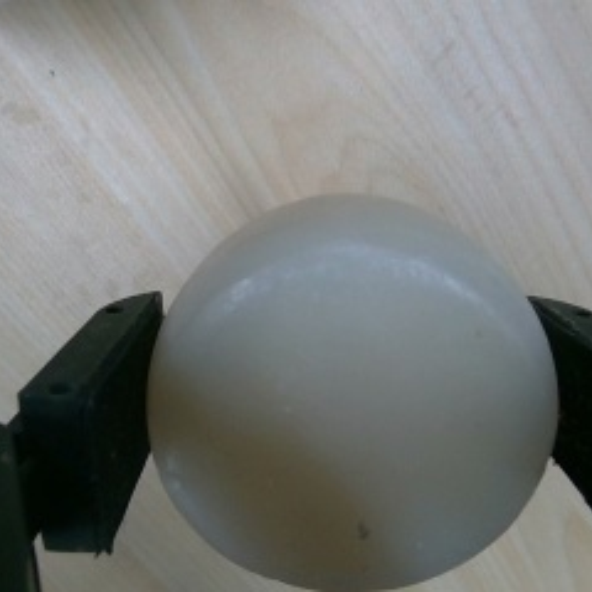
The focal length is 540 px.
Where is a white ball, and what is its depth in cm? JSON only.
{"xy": [351, 395], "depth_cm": 7.2}
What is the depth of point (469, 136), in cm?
16.4
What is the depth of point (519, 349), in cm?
7.3
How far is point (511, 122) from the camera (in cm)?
16.3
